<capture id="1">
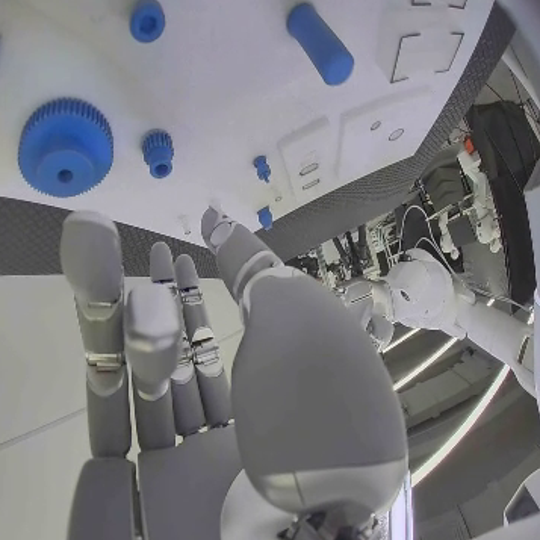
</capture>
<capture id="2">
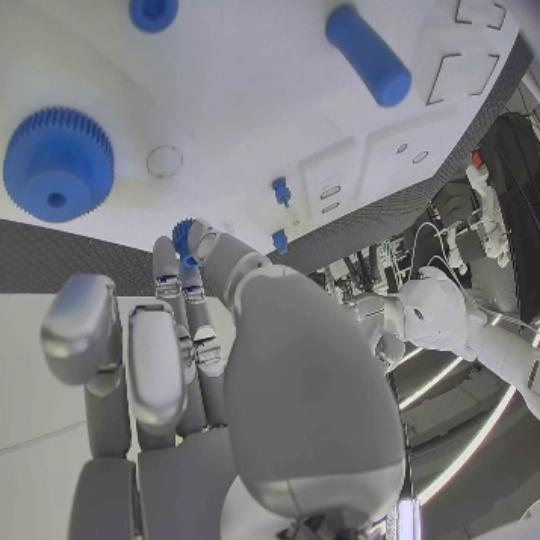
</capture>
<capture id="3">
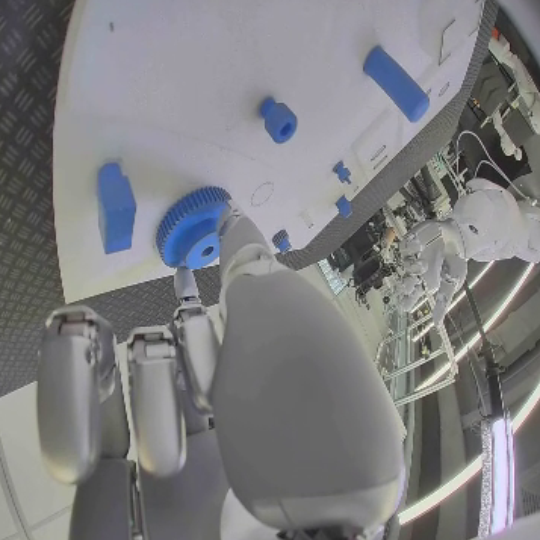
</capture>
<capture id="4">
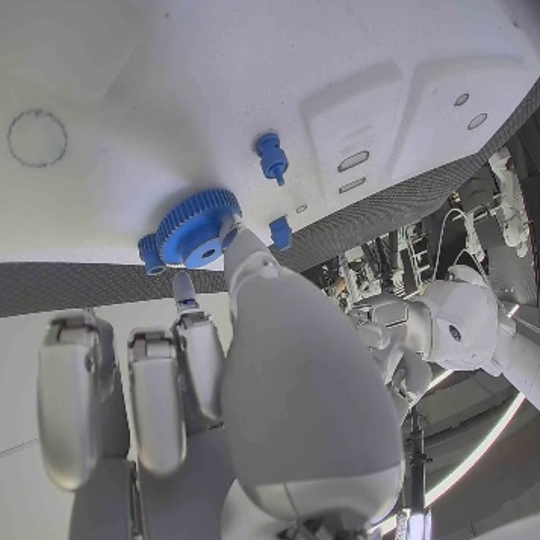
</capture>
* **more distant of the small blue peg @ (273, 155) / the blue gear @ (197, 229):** the blue gear
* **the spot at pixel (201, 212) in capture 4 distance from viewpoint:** 12cm
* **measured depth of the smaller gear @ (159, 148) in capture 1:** 12cm
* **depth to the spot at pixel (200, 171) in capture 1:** 18cm
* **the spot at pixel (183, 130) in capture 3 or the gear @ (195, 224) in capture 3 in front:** the spot at pixel (183, 130) in capture 3
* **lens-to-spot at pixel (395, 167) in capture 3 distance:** 37cm
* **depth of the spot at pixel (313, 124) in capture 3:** 14cm
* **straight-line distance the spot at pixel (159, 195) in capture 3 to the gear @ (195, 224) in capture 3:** 3cm
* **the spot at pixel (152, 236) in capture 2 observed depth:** 18cm
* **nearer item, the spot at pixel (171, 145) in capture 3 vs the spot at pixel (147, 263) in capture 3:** the spot at pixel (171, 145) in capture 3
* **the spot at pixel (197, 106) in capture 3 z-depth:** 8cm
